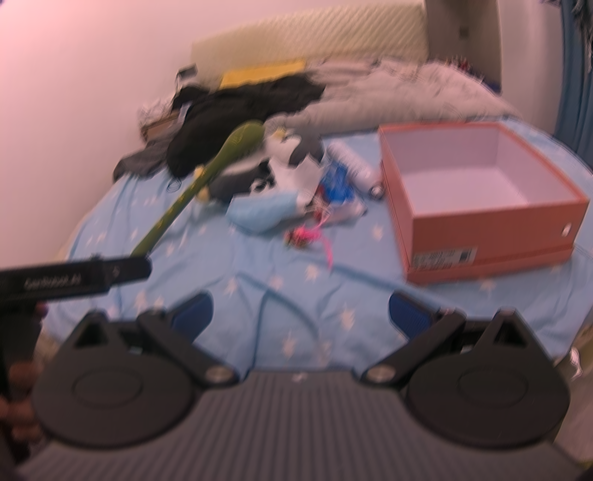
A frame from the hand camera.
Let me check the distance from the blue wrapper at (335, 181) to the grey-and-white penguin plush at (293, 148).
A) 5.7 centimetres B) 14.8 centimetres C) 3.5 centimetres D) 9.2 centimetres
B)
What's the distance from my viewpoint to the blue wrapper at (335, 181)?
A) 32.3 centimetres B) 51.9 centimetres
B)
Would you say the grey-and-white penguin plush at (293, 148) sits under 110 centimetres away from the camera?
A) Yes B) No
A)
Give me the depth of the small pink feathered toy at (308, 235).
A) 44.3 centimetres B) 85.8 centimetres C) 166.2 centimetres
A)
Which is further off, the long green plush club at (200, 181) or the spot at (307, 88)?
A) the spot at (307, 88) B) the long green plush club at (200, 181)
A)
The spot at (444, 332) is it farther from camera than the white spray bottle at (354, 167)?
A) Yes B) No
B)
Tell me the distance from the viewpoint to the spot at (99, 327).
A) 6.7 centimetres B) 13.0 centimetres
A)
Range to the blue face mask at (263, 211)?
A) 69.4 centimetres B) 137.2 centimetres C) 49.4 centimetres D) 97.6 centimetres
C)
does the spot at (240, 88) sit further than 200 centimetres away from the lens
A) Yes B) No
B)
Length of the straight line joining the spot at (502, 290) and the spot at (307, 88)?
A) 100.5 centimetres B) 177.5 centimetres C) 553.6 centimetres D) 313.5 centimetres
A)
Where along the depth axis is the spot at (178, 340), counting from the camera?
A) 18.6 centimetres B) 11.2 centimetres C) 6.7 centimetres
C)
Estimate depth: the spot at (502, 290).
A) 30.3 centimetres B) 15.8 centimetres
A)
